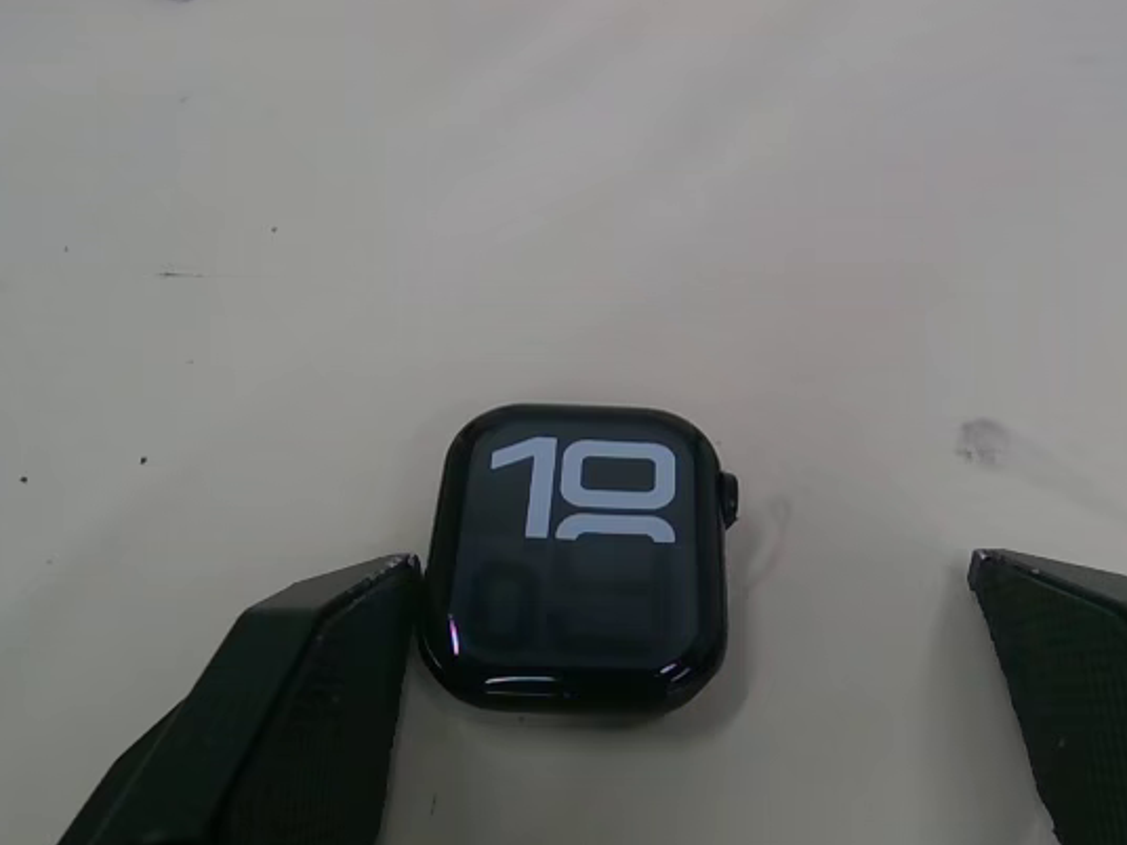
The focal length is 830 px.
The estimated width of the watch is three centimetres.
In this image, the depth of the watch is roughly nine centimetres.
